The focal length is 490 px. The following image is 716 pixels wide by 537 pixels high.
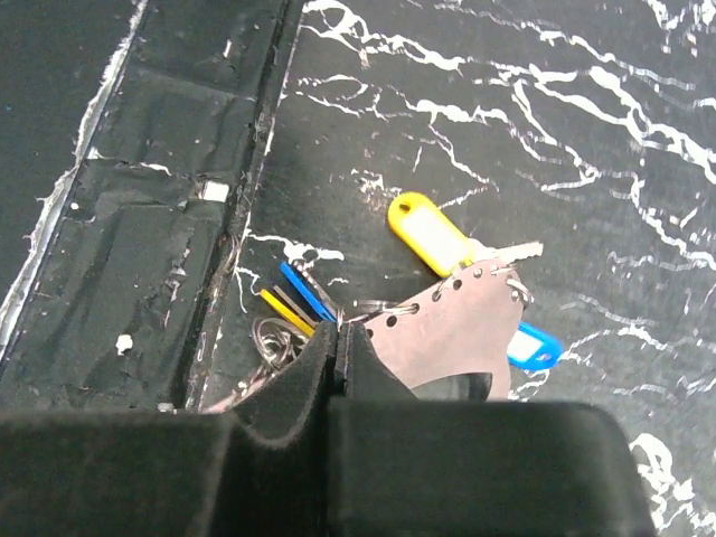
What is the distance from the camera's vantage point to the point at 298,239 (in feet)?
0.710

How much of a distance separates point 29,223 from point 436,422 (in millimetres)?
210

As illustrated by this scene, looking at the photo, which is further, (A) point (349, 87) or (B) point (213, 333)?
(A) point (349, 87)

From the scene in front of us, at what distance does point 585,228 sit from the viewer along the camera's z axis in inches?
10.03

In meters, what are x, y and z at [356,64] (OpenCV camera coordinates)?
(-0.001, -0.107, 0.254)

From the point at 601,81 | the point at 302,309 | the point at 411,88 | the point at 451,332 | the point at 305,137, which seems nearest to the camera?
the point at 451,332

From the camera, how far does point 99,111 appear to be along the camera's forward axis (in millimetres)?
214

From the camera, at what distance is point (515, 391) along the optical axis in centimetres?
21.7

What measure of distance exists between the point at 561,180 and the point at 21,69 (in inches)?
10.37

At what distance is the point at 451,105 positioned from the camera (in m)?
0.260

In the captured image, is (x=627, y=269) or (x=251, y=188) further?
(x=627, y=269)

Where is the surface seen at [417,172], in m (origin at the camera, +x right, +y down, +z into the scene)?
(0.030, -0.048, 0.242)

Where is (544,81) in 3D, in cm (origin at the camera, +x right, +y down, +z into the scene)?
(10.9, -10.9, 28.1)

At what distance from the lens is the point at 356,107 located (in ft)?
0.806

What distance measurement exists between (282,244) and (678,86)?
0.279m

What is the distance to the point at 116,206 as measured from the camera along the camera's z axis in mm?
205

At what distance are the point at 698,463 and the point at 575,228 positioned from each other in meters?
0.127

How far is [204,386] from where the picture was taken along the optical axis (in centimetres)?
19.0

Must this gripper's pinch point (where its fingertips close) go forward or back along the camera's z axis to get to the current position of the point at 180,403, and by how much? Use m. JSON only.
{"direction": "forward", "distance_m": 0.038}

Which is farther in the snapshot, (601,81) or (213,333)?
(601,81)

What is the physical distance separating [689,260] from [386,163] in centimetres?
17.8

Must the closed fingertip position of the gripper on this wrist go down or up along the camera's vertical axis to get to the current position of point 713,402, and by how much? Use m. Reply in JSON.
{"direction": "down", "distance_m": 0.049}

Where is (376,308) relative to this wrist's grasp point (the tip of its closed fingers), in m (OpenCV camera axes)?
(0.014, -0.002, 0.065)

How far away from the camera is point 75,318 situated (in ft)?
0.617

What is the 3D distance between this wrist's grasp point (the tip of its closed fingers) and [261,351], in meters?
0.062

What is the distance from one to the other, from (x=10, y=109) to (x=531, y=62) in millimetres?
267

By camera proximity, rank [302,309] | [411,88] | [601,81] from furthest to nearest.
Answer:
[601,81]
[411,88]
[302,309]
